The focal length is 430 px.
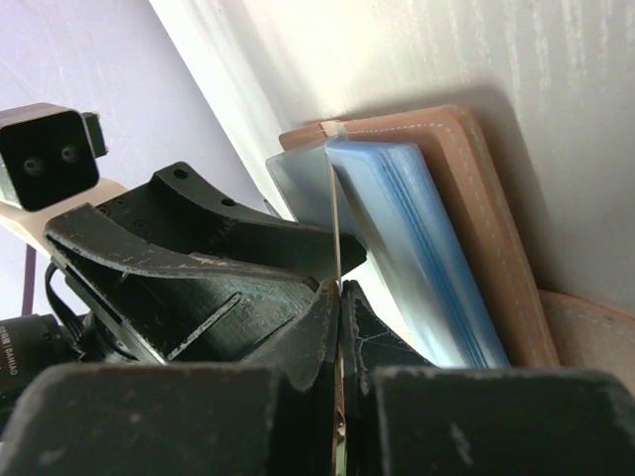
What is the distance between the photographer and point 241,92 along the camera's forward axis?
0.303 metres

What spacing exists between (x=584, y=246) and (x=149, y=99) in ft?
2.219

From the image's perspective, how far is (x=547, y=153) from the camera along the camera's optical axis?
6.3 centimetres

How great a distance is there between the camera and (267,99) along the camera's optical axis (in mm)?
236

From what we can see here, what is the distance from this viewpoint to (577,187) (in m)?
0.061

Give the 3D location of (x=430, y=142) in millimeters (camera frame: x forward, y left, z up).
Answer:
(87, -23, 20)

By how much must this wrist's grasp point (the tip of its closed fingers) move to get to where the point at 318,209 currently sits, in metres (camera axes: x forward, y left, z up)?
(0.031, 0.007, 0.029)

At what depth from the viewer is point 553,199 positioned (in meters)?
0.068

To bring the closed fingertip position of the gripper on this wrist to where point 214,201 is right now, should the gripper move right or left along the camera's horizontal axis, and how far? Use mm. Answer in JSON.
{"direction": "left", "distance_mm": 60}

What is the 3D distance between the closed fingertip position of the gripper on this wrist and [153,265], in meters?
0.079

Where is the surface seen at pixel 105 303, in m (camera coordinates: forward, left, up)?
(0.197, 0.094, -0.029)

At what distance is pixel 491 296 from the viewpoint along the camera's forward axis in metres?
0.097

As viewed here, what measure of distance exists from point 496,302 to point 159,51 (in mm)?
652

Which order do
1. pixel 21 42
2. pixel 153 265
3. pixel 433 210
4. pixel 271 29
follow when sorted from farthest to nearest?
1. pixel 21 42
2. pixel 153 265
3. pixel 271 29
4. pixel 433 210

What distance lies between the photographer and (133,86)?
63.0 cm

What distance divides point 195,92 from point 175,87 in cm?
3.0

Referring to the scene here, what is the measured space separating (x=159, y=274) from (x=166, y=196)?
0.214 ft

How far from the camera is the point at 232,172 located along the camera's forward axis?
0.724 m

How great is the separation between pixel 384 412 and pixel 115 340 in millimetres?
226

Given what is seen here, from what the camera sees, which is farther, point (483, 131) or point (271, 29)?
point (271, 29)

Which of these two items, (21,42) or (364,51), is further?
(21,42)

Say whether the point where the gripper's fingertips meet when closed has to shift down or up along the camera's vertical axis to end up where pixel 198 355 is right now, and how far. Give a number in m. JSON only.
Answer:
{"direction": "down", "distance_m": 0.034}

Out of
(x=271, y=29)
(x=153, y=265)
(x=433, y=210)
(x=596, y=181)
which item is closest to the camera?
(x=596, y=181)

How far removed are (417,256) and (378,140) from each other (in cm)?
3.2

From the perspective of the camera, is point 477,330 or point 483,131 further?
point 477,330

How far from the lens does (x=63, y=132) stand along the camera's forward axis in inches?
8.58

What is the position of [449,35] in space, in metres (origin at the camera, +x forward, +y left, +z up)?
(0.069, -0.022, 0.033)
